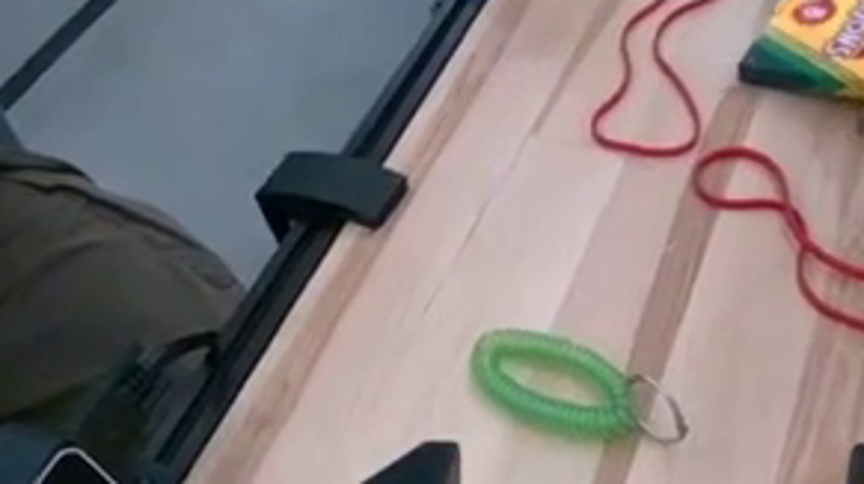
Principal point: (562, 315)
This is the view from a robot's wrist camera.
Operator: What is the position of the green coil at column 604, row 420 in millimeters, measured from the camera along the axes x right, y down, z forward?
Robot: (14, 33, 307)
